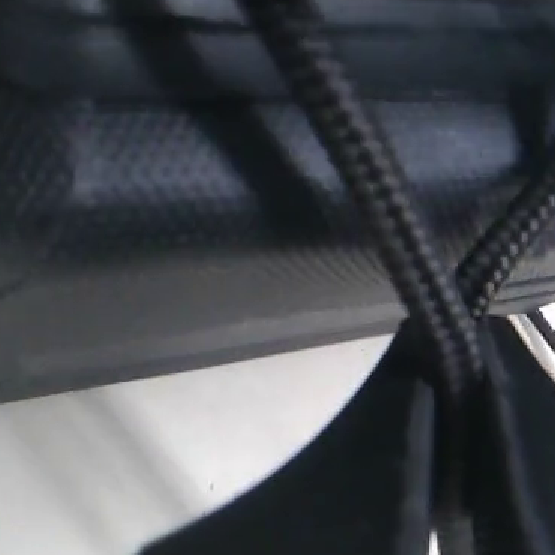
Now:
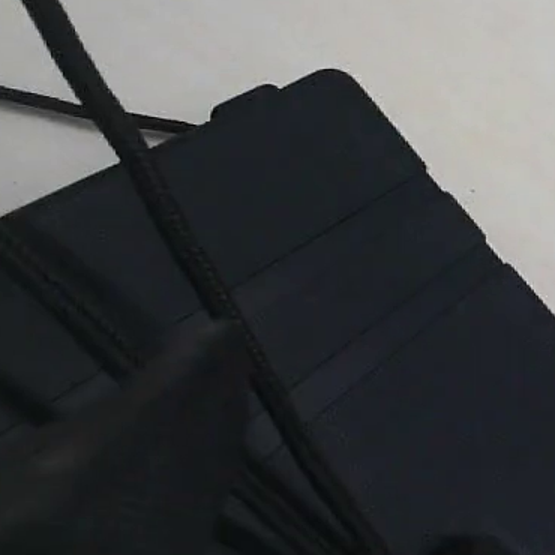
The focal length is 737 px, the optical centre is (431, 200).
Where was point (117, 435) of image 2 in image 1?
on the gripper
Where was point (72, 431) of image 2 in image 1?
on the gripper
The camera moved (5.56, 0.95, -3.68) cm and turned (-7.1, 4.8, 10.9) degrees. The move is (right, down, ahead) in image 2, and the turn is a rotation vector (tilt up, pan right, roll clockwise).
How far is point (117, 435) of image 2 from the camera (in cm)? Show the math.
Match in image 1: it moves with the camera, so can't triangulate
Depth by eye ≈ 7.8 cm
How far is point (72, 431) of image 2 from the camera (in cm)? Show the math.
Match in image 1: it moves with the camera, so can't triangulate
Depth by eye ≈ 8.0 cm
